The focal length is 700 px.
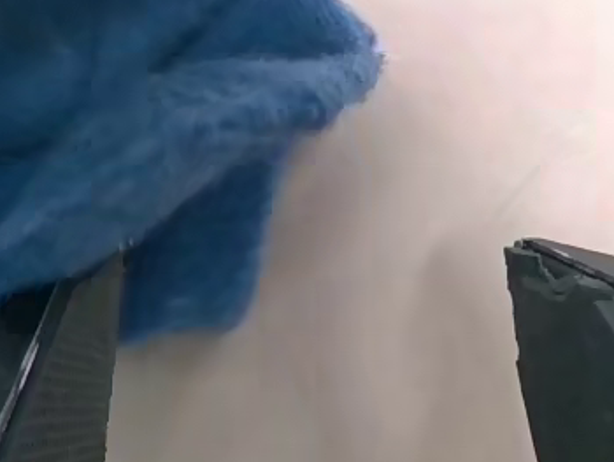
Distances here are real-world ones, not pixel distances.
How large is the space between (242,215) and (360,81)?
1.11 inches

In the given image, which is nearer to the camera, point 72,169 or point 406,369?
point 72,169

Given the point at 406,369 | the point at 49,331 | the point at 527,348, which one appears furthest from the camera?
the point at 406,369

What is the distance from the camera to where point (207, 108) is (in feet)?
0.29

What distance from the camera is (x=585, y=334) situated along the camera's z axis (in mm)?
78

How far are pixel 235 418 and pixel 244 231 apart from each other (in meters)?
0.03

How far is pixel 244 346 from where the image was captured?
120mm

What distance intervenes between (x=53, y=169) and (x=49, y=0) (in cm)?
2.1

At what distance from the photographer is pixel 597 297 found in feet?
0.26

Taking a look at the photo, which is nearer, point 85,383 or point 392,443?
point 85,383

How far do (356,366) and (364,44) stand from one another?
54 mm

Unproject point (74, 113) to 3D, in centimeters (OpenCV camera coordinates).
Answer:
(-3.0, -1.5, 8.5)

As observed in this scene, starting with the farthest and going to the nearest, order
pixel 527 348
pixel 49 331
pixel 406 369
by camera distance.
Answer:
pixel 406 369
pixel 527 348
pixel 49 331

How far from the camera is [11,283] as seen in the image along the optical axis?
73 millimetres

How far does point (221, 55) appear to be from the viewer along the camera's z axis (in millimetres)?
101

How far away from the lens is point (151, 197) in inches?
3.17

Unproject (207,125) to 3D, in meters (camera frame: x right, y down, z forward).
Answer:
(-0.012, -0.013, 0.085)

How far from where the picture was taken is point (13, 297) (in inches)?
2.92

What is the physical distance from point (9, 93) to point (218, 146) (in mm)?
26

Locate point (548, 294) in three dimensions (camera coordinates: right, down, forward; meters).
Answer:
(0.030, 0.008, 0.089)

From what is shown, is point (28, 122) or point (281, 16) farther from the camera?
point (281, 16)

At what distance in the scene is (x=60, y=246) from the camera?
74mm
